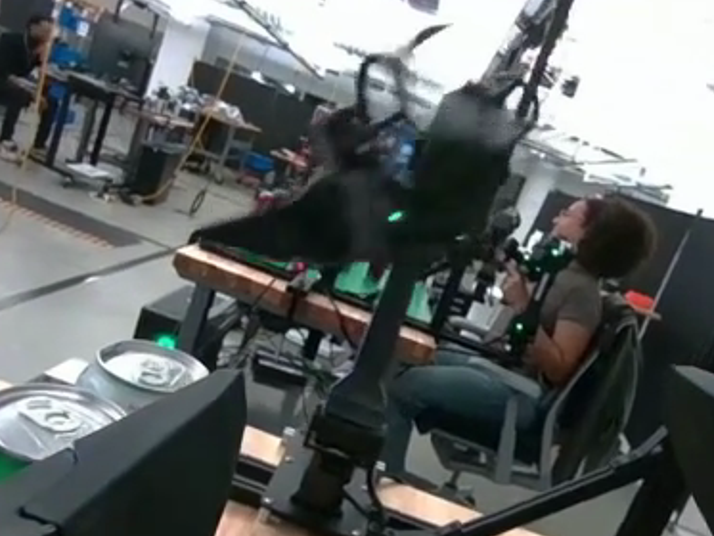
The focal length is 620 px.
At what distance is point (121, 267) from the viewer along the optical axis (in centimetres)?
402.2

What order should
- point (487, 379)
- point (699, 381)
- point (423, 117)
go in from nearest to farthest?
point (699, 381) → point (423, 117) → point (487, 379)

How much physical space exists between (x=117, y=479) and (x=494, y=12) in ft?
17.722

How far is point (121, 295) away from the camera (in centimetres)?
356.5

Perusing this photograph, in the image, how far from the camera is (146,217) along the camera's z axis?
17.356 ft

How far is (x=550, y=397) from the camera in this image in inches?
77.83

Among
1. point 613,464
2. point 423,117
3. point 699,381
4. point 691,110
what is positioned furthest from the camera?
point 691,110

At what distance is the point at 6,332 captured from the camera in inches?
108.05

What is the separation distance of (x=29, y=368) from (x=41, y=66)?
11.956 feet

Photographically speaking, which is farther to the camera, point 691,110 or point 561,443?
point 691,110

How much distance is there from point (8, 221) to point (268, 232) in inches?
169.08

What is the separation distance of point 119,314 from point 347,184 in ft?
10.328

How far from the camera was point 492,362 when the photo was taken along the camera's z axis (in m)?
1.998

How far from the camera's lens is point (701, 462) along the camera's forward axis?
9.0 cm

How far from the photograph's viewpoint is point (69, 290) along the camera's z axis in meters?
3.418

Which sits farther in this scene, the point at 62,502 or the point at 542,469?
the point at 542,469

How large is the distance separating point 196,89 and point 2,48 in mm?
1494

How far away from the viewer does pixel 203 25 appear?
5572 mm

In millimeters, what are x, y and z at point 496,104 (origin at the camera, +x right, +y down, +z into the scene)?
(107, -124, 470)

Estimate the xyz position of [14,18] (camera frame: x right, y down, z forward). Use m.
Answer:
(-2.787, -2.038, 5.331)

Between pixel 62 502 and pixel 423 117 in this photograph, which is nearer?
pixel 62 502

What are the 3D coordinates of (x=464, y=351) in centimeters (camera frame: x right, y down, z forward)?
(35.0, 27.0, 198.4)

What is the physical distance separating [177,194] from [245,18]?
1737mm
